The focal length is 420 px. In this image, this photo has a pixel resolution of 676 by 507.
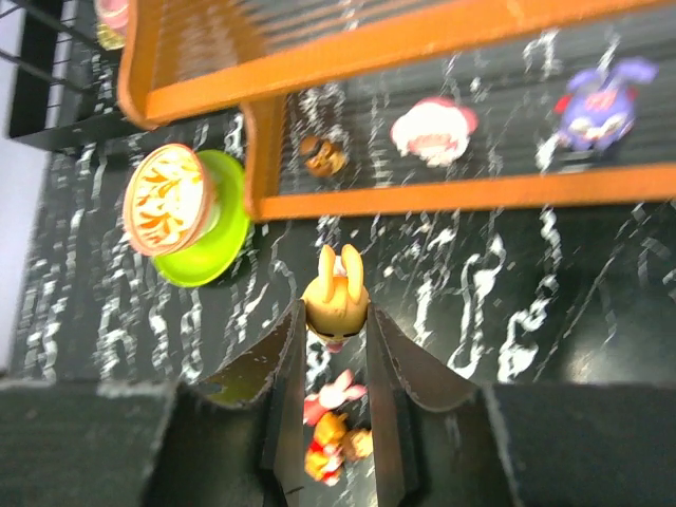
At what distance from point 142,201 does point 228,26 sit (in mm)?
204

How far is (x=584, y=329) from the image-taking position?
0.283 meters

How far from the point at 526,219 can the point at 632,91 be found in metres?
0.111

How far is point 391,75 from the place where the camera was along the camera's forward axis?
15.01 inches

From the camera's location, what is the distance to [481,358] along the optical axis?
0.311m

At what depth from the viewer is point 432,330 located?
331 mm

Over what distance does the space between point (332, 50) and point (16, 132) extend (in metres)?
0.594

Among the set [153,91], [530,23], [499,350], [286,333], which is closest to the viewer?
[286,333]

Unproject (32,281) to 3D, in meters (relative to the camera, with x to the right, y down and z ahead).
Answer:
(-0.470, 0.036, 0.620)

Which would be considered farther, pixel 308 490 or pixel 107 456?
pixel 308 490

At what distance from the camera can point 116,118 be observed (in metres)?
0.475

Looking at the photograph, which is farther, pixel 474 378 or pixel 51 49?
pixel 51 49

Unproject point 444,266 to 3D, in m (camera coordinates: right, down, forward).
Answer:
(0.082, 0.007, 0.334)

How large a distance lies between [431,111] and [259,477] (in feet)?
0.843

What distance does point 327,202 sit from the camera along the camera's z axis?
366 millimetres

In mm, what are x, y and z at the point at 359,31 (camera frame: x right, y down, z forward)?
(9, -117, 212)

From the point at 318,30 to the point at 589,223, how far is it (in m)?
0.301

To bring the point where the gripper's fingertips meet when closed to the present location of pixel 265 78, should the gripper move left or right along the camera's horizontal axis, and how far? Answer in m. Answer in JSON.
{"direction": "left", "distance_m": 0.042}

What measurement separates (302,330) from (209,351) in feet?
1.139

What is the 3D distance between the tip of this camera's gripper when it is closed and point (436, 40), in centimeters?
13.6

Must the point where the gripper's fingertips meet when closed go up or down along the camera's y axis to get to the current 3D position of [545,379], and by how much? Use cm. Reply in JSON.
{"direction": "down", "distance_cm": 6.6}

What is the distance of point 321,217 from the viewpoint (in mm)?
396

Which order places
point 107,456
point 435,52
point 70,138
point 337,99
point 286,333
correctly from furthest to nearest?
point 70,138, point 337,99, point 435,52, point 286,333, point 107,456

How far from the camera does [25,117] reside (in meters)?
0.597

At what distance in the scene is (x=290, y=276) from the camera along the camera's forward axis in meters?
0.403

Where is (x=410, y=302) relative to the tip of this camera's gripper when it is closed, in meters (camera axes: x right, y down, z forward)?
(0.058, 0.018, 0.194)
